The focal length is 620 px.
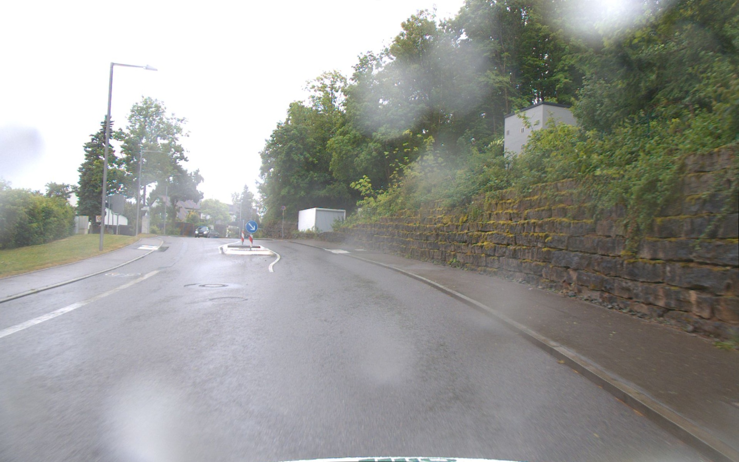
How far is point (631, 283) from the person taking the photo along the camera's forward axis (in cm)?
1139

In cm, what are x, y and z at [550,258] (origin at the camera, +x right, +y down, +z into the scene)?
(443, 76, 1579)

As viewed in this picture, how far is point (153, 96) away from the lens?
70.9 m

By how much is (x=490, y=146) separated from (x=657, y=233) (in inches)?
1347

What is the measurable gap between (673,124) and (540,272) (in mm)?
5179

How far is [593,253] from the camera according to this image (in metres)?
13.5

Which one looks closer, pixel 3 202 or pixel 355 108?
pixel 3 202

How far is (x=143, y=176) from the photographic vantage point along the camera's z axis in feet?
216

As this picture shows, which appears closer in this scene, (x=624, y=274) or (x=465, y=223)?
(x=624, y=274)

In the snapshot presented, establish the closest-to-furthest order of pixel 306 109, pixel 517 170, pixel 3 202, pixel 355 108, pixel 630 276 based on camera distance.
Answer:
pixel 630 276
pixel 517 170
pixel 3 202
pixel 355 108
pixel 306 109

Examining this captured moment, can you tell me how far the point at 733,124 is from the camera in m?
9.68

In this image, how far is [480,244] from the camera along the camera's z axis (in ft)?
69.7

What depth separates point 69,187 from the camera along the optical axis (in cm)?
7539

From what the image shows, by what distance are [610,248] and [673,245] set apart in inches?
95.8

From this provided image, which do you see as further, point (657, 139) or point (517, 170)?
point (517, 170)

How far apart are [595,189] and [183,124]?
62748 mm

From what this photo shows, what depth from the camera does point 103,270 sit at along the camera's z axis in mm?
19379

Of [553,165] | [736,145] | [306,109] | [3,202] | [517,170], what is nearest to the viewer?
[736,145]

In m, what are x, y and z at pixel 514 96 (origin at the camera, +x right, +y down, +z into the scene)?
(11.78, -10.53, 52.73)

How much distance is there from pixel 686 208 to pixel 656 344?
3.20 m

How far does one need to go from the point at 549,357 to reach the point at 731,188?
13.6 feet

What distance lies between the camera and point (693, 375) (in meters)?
6.27

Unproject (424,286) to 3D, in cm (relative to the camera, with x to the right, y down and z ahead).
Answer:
(135, 155, 1719)
